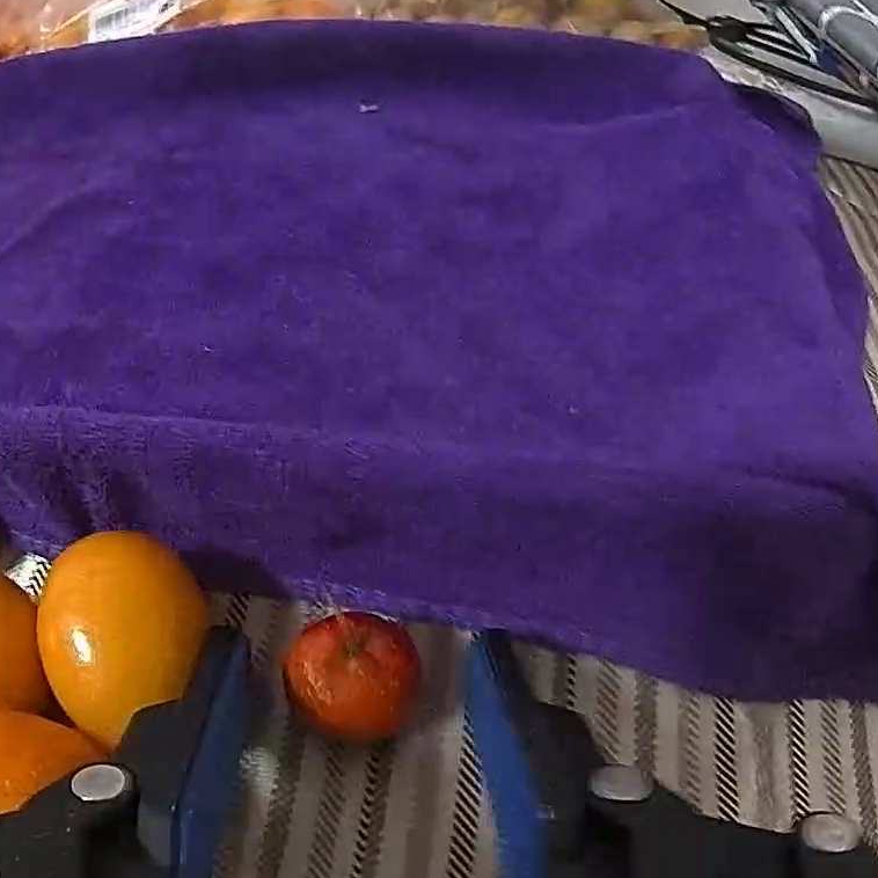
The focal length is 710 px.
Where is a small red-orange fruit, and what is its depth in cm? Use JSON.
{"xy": [353, 677], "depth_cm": 11.1}
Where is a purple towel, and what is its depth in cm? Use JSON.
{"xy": [344, 326], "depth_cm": 17.6}
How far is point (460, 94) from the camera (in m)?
0.24
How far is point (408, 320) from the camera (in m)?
0.18
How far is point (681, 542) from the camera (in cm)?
10.3
